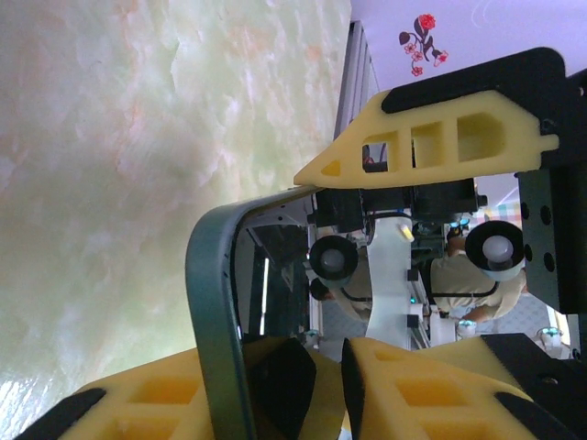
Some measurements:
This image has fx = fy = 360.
- foreground pick, the surface at (x=153, y=291) vs the phone near (x=206, y=303): The phone near (x=206, y=303)
- estimated depth of the surface at (x=488, y=147): 3.5 inches
- the surface at (x=188, y=165) distance to camera: 7.3 inches
- the surface at (x=83, y=87) depth from viewpoint: 5.3 inches
- the surface at (x=26, y=181) observed depth: 4.5 inches
- the surface at (x=174, y=53) rearward offset from the surface at (x=551, y=213): 2.7 inches
